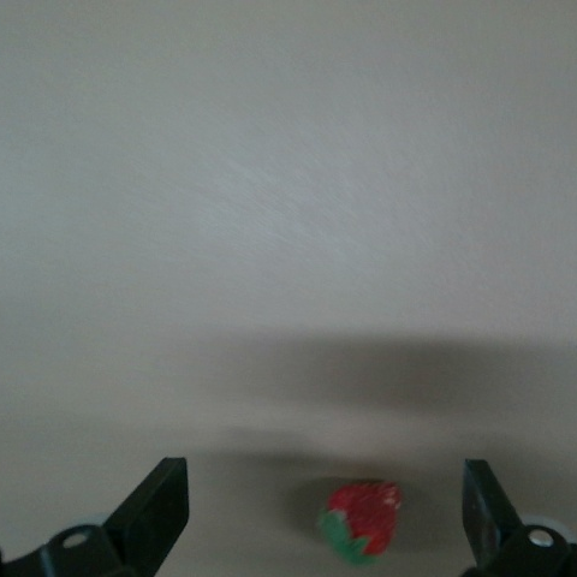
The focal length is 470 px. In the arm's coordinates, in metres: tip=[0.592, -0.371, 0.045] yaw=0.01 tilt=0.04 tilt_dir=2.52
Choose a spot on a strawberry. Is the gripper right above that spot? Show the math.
Strawberry: at (358, 519)
Spot straight below the gripper: (337, 421)
Gap right in the image: about 0.011 m
Gap up in the image: about -0.035 m
Image right, in the arm's axes = (cos(yaw), sin(yaw)) = (cos(0.01), sin(0.01)) = (1.000, 0.010)
Image up, in the arm's axes = (-sin(yaw), cos(yaw)) = (-0.010, 1.000)
Move = gap right * image right + gap up * image up = 0.011 * (1.000, 0.010) + (-0.035) * (-0.010, 1.000) = (0.011, -0.035) m
New position = tip + move = (0.592, -0.371) + (0.011, -0.035) = (0.603, -0.406) m
Length of the move = sqrt(0.011^2 + (-0.035)^2) = 0.037 m
Lined up (within 0.02 m)? 0.037 >= 0.02, so no
